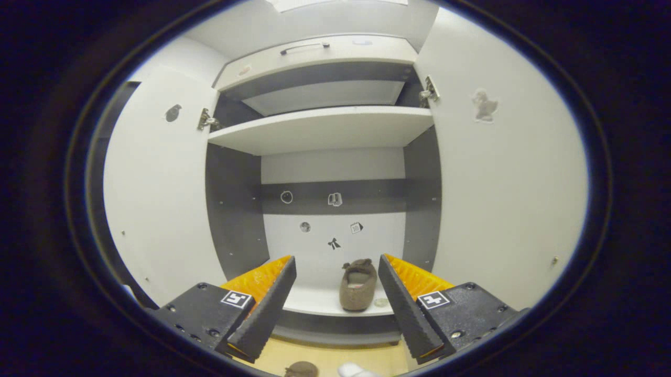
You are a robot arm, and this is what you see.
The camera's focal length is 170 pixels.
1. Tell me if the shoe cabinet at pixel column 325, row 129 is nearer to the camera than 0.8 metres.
Yes.
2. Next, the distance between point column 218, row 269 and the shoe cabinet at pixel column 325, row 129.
Close to 0.442 metres.
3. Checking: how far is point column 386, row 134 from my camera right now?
Approximately 0.369 metres.
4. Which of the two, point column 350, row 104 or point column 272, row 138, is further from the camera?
Point column 350, row 104 sits farther back.
